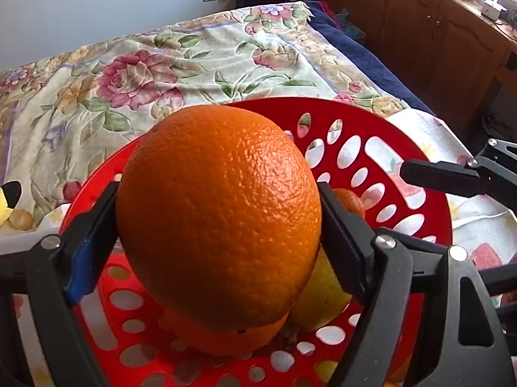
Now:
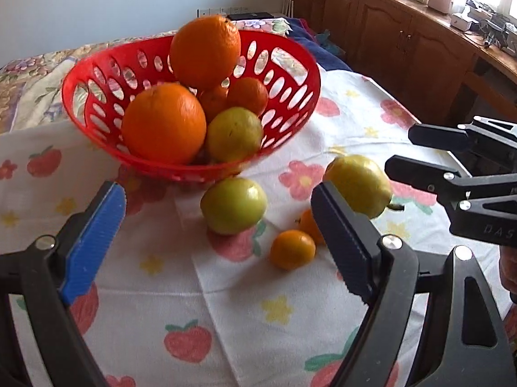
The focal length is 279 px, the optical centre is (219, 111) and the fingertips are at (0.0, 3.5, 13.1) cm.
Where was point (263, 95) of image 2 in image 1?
[359, 210]
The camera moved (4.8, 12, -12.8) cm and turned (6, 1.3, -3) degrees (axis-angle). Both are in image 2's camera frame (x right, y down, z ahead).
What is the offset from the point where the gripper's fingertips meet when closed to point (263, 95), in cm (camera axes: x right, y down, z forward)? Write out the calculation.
Match in image 1: (359, 210)
Lens distortion: too large to triangulate
Estimated depth ≈ 29.5 cm
Right of the camera = (x − centre x) × depth / focal length = (263 − 219) × 29.5 / 279 = 4.7 cm
Down from the camera = (y − centre y) × depth / focal length = (95 − 111) × 29.5 / 279 = -1.7 cm
From the fingertips = (right, down, depth) − fingertips = (4.7, -1.7, 29.5) − (0.0, 3.5, 13.1) = (4.7, -5.2, 16.4) cm
Between the fingers? no
